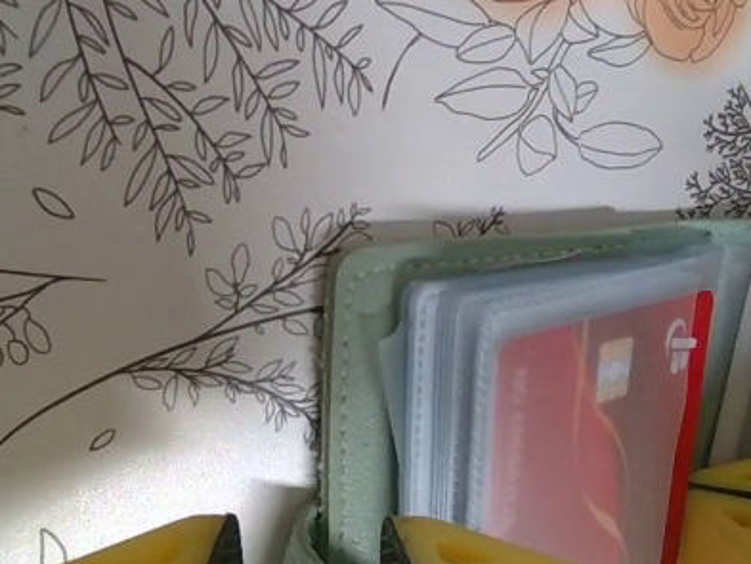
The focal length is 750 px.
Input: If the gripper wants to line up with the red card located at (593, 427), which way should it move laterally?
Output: right
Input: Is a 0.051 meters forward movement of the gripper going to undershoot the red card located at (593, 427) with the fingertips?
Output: No.
